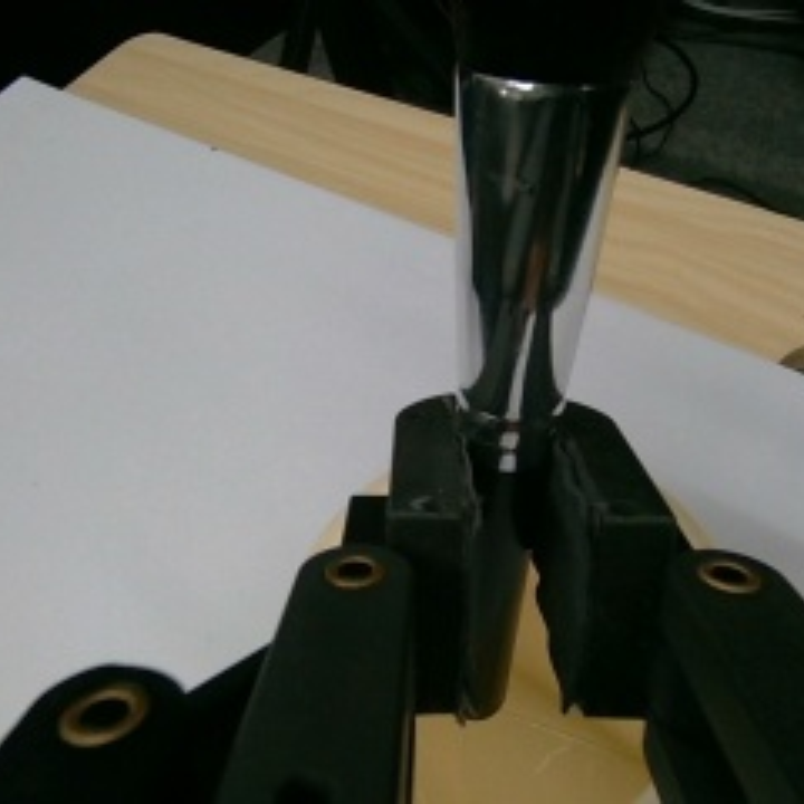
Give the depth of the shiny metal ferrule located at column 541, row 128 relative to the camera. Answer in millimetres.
67 millimetres.

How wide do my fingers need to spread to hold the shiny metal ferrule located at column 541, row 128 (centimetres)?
1.5 centimetres.

